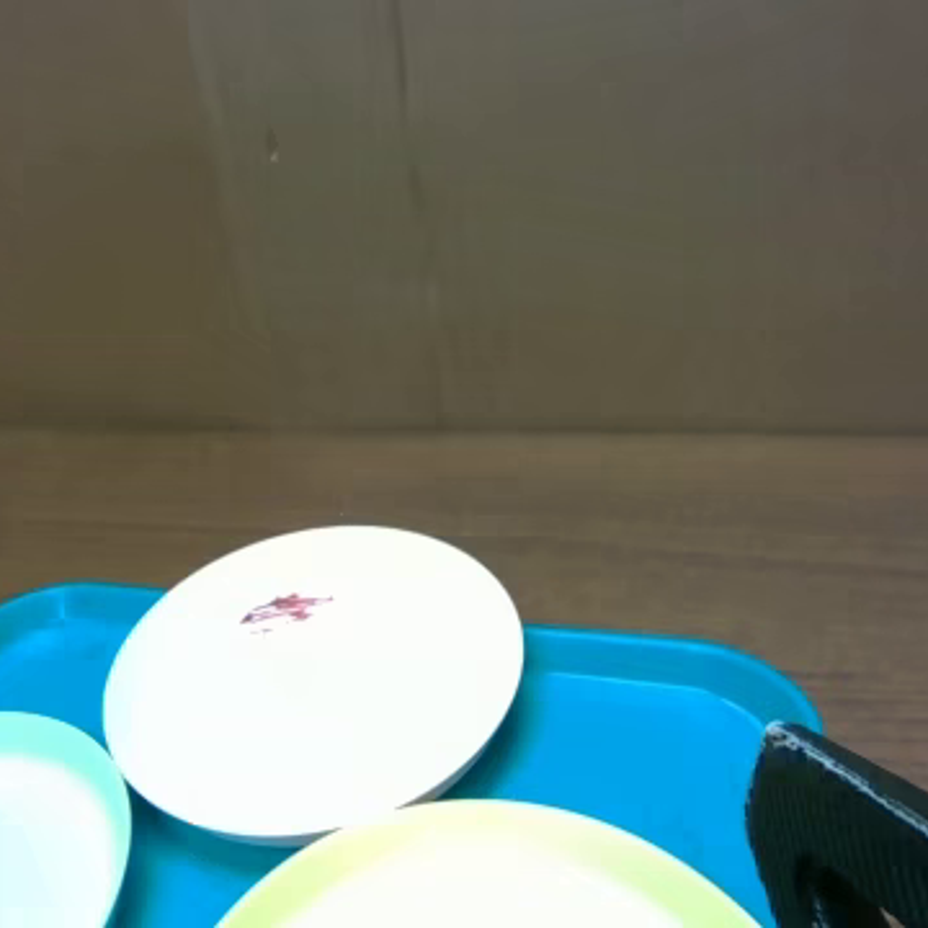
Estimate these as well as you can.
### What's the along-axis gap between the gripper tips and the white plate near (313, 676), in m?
The white plate near (313, 676) is 0.246 metres ahead.

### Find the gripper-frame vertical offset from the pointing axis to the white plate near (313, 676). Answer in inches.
Shift 7.3 inches down.

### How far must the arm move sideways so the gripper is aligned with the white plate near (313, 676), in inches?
Around 0.7 inches left.

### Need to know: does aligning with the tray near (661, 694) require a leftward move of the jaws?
no

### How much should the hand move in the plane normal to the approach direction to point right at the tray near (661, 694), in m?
The gripper should go 0.135 metres right and 0.170 metres down.

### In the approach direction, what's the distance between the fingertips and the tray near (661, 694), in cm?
About 21.4 centimetres, forward only.

